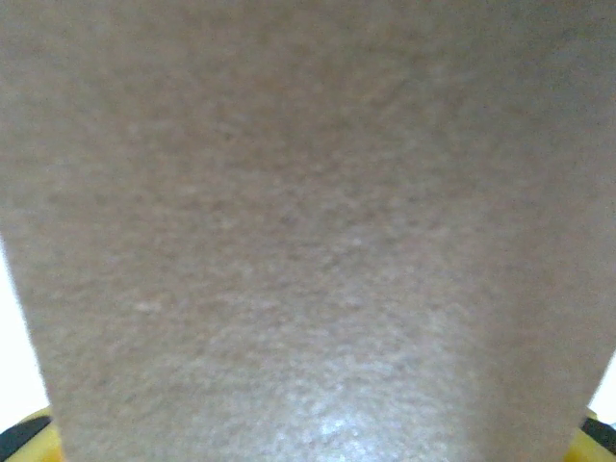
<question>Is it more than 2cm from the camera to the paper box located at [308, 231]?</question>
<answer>Yes.</answer>
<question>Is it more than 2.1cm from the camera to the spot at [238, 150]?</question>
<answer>Yes.</answer>
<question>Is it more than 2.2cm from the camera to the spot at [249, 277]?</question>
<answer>Yes.</answer>
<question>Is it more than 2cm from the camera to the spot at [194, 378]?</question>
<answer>Yes.</answer>
